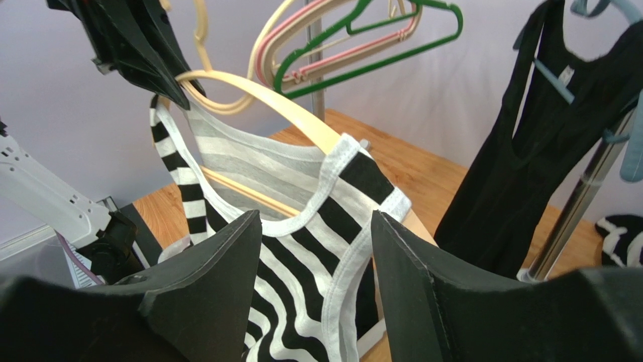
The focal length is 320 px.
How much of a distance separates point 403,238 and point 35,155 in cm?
90.0

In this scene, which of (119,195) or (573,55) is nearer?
(573,55)

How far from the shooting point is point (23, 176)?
451mm

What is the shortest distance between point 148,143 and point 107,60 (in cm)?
59.4

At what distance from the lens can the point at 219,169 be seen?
0.325 m

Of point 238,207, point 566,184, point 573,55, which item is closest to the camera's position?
point 238,207

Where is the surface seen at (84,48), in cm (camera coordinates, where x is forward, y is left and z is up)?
(68.9, 50.0, 28.2)

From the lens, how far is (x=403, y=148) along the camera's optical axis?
94.7 cm

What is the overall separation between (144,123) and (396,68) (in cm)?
68.4

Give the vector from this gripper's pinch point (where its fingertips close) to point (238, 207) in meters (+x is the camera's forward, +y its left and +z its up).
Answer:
(0.166, 0.076, -0.010)

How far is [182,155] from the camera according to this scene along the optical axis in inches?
13.98

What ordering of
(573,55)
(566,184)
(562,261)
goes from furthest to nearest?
(566,184) → (562,261) → (573,55)

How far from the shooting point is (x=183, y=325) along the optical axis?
0.211 ft

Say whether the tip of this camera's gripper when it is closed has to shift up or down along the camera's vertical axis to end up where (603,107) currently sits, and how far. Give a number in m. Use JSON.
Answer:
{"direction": "up", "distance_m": 0.076}

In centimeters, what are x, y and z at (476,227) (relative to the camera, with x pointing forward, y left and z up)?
(45.7, -22.6, -6.7)

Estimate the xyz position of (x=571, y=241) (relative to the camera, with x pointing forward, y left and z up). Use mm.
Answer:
(648, -513, -124)

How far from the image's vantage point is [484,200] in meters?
0.461

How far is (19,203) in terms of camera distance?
46.5 centimetres

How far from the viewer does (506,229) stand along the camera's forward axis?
37.4 cm

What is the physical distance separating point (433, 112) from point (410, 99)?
0.253 ft

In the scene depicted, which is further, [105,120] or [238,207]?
[105,120]

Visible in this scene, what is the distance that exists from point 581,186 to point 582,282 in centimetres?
49.2

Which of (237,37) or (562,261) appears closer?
(562,261)

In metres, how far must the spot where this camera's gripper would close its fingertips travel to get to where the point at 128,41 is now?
0.263

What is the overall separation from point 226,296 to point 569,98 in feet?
1.279

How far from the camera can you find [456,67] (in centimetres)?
75.7

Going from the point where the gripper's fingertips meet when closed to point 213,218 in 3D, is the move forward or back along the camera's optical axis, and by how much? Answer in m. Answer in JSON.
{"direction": "forward", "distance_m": 0.189}
